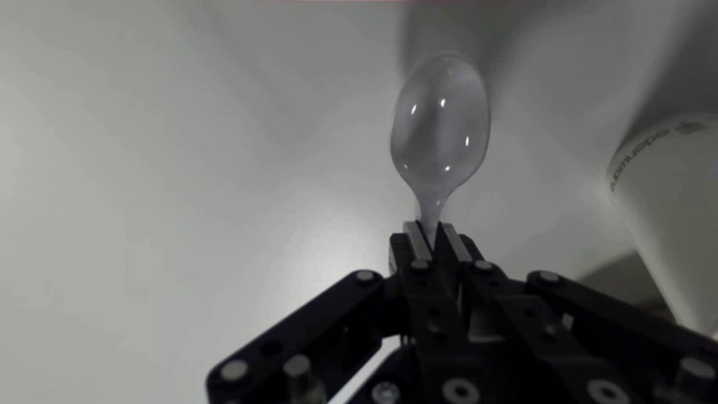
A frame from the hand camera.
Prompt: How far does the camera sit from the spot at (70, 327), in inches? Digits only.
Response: 11.1

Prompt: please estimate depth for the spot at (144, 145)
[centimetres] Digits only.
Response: 18.7

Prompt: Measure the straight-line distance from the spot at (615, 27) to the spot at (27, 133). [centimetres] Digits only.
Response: 26.3

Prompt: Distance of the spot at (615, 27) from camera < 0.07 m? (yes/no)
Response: no

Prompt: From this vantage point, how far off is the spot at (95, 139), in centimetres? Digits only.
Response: 18.7

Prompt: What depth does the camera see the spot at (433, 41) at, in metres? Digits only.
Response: 0.151

